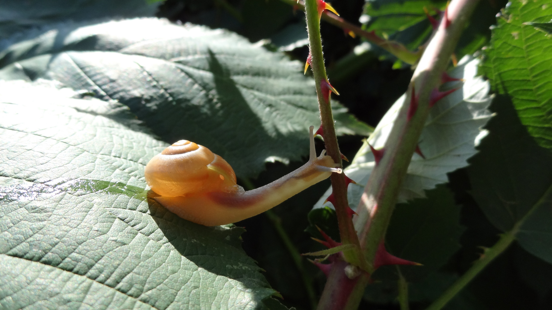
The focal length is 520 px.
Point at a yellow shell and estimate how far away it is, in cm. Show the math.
Location: (189, 171)
Opposite edges: (145, 169), (235, 174)
Size in the image = sqrt((235 - 145)**2 + (174 - 169)**2) = 90 px
Actual size ~ 1.8 cm
Distance from the camera = focal length * actual size / size in the image = 520 * 1.8 / 90 = 10.4 cm
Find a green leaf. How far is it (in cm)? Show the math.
Location: (435, 137)
Opposite edges: (314, 207), (488, 91)
Size in the image = sqrt((488 - 314)**2 + (207 - 91)**2) = 209 px
Actual size ~ 4.9 cm
Distance from the camera = focal length * actual size / size in the image = 520 * 4.9 / 209 = 12.2 cm
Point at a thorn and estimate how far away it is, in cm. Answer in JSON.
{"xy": [389, 258], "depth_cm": 9.8}
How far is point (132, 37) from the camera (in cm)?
14.0
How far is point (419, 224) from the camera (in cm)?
12.3
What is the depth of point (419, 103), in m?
0.111
